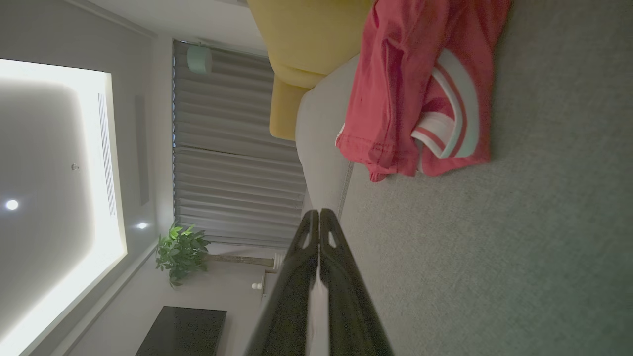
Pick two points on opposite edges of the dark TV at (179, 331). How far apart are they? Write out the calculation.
Physical size ≈ 71.7 cm
Opposite edges: (149, 331), (221, 331)
Size in pixels = 221 - 149 = 72 px
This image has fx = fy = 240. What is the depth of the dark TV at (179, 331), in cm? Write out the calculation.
Distance = focal length · physical size / size in pixels = 240 · 71.7 / 72 = 239.0 cm
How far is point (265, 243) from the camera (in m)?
4.40
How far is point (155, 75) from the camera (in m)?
3.12
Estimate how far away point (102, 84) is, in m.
2.38
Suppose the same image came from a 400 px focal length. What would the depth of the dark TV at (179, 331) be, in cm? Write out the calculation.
Distance = focal length · physical size / size in pixels = 400 · 71.7 / 72 = 398.3 cm
